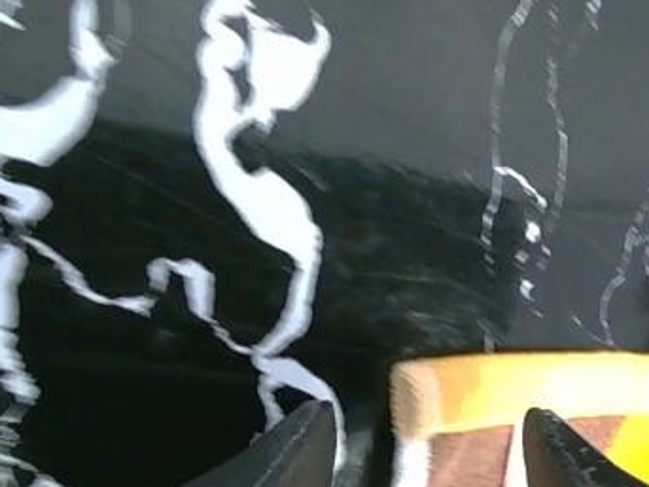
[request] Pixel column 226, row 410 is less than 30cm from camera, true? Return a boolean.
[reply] True
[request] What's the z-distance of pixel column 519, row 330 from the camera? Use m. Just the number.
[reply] 0.172
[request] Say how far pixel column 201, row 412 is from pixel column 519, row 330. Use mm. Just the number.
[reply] 77
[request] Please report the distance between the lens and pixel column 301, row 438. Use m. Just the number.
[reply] 0.117
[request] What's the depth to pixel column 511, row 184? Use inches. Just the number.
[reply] 6.7
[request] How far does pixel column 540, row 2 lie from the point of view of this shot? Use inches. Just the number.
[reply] 6.7
